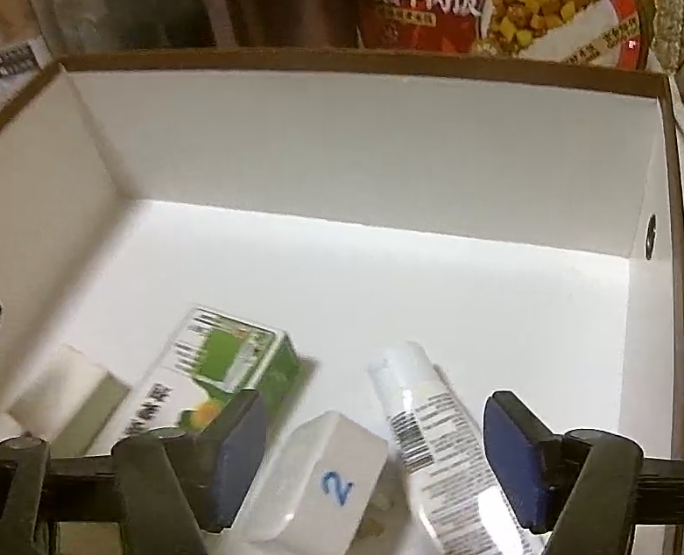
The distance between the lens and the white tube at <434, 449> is 26.2 cm.
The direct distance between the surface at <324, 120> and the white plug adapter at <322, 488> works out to 18.8 cm.
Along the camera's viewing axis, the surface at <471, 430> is 26.9 cm out.
